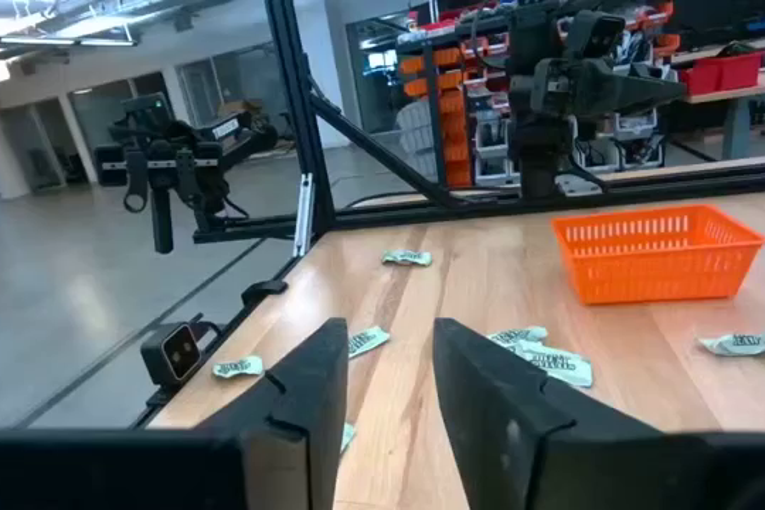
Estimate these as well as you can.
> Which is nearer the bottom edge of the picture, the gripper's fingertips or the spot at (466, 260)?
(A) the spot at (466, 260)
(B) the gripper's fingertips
(B) the gripper's fingertips
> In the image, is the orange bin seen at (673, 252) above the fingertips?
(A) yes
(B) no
(A) yes
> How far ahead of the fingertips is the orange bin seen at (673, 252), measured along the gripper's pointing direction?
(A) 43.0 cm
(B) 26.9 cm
(B) 26.9 cm
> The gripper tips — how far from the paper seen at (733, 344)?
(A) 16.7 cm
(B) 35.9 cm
(B) 35.9 cm
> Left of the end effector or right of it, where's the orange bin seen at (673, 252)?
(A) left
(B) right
(B) right
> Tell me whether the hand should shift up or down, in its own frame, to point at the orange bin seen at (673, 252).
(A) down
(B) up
(A) down
